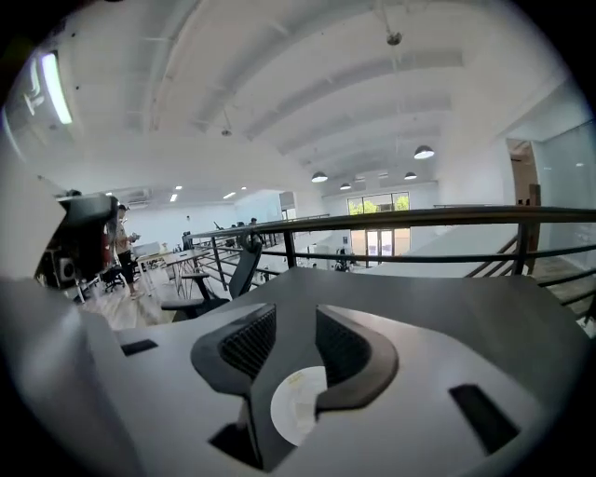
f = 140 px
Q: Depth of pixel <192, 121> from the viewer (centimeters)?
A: 240.0 cm.
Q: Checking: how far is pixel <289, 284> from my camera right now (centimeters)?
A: The camera is 65.0 cm from pixel <289, 284>.
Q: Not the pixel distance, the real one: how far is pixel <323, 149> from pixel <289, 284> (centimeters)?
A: Roughly 568.3 cm.
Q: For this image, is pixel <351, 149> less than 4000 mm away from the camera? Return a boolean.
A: False
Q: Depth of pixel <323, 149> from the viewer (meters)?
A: Maybe 4.912 m.
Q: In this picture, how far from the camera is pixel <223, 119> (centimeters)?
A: Close to 272.4 cm.
